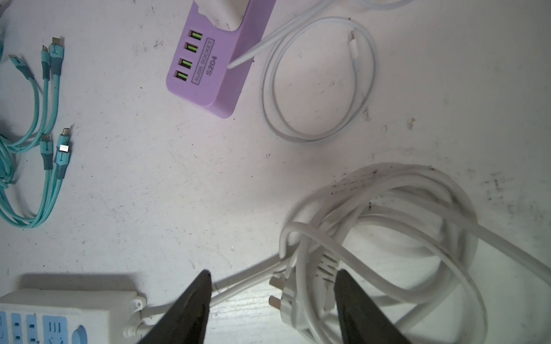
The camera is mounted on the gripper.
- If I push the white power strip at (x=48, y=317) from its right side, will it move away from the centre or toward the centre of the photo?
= away from the centre
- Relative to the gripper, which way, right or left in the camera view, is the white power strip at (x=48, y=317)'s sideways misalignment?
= left
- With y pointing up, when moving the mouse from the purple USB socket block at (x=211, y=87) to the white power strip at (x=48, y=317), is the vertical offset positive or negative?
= negative
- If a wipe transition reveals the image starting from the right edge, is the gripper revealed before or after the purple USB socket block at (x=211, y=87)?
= before
